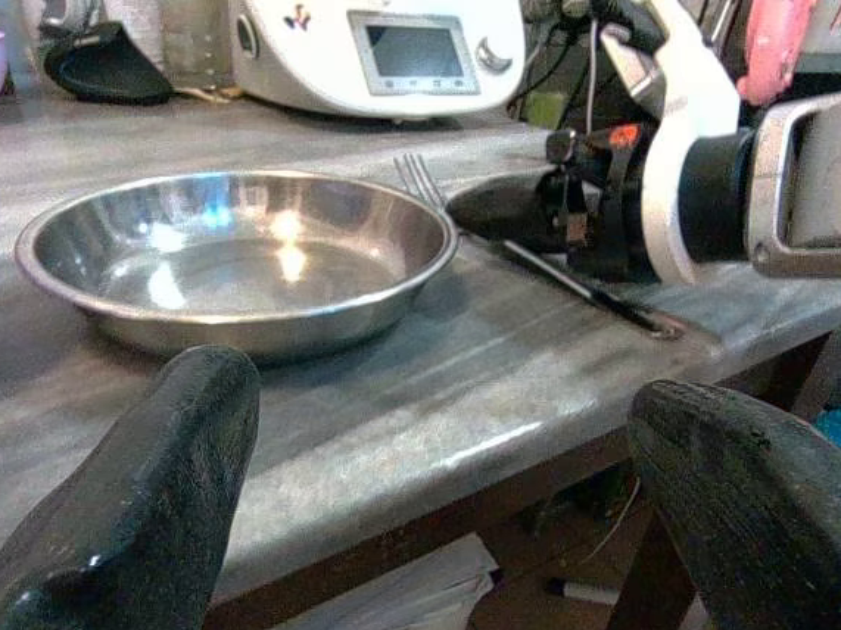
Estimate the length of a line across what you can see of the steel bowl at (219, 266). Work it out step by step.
Actual size: about 14.3 cm
Edges: (19, 266), (444, 266)
Apparent size = 444 - 19 = 425 px
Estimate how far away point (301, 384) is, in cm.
20.0
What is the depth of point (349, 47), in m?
0.529
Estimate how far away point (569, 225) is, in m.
0.255
